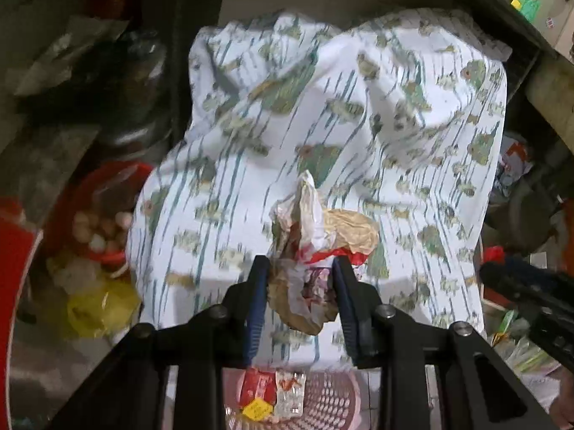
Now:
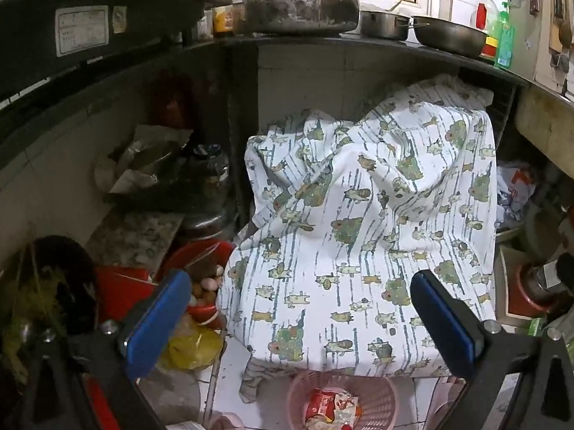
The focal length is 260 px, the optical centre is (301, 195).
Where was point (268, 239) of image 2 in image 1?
[199, 160]
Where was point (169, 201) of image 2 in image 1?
[86, 108]
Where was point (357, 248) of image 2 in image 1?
[324, 190]
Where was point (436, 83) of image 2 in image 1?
[453, 15]
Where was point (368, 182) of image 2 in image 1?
[363, 96]
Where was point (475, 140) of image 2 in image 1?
[488, 91]
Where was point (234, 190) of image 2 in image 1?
[170, 99]
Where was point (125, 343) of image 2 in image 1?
on the gripper
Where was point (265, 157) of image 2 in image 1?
[215, 53]
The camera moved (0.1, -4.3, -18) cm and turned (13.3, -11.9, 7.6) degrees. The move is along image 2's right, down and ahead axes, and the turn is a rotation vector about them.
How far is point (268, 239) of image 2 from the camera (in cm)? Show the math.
Match in image 1: (199, 160)
Lens distortion: too large to triangulate
Estimated depth ≈ 55.6 cm
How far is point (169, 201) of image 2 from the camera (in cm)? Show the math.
Match in image 1: (86, 108)
Lens distortion: too large to triangulate
Estimated depth ≈ 67.2 cm
